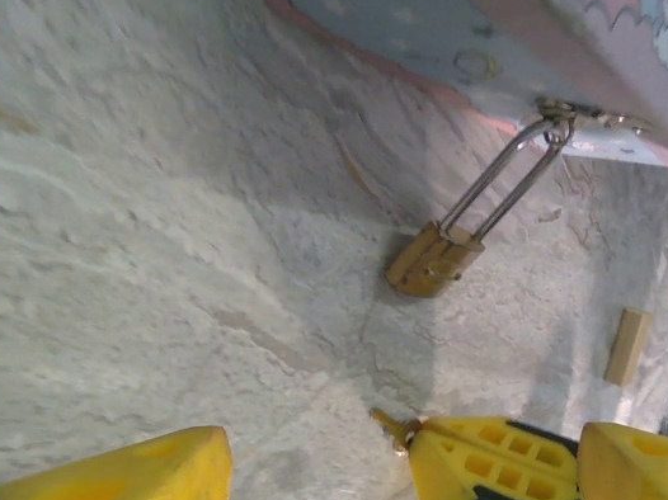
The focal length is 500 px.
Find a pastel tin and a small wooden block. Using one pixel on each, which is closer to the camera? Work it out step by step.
Pastel tin: at (490, 24), depth ≈ 9.8 cm
Small wooden block: at (629, 347), depth ≈ 38.9 cm
Comparison: 9.8 < 38.9
Closer to the camera: pastel tin
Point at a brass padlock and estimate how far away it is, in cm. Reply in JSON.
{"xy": [433, 258], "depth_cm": 16.6}
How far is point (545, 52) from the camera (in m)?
0.104
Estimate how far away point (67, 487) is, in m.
0.072
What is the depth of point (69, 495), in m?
0.072
